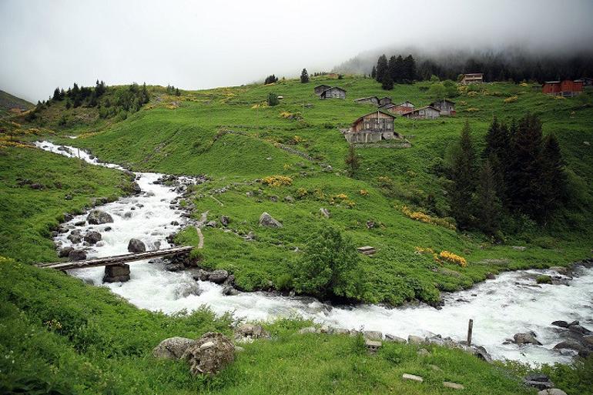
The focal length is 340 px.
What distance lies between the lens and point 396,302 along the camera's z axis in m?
25.5

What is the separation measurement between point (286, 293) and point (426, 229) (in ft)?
75.2

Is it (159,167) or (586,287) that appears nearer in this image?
(586,287)

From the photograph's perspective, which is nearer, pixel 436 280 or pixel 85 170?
pixel 436 280

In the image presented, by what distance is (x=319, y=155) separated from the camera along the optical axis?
201 feet

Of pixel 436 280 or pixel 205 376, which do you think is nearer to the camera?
pixel 205 376

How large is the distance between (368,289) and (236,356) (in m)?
14.4

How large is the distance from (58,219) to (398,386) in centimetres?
3397

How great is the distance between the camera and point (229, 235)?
3212 centimetres

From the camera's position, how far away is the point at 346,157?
185 ft

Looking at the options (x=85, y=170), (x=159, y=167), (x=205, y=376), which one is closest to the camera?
(x=205, y=376)

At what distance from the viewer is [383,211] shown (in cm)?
4425

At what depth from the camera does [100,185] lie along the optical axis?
155 ft

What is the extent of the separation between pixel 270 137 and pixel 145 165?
2589 centimetres

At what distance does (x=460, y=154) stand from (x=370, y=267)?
3166 centimetres

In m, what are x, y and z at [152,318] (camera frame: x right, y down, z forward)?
(-7.41, 6.20, 17.28)

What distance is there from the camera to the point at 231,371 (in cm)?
1274

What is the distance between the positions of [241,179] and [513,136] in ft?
154

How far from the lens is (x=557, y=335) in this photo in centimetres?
2220

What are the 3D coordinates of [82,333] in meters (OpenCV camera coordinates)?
(-8.58, 5.45, 13.47)

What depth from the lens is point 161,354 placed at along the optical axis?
43.7 feet

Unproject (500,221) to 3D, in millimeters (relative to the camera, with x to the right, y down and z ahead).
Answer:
(29035, 3403, 48000)

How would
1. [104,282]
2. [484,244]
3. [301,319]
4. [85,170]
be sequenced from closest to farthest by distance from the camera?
[301,319], [104,282], [484,244], [85,170]
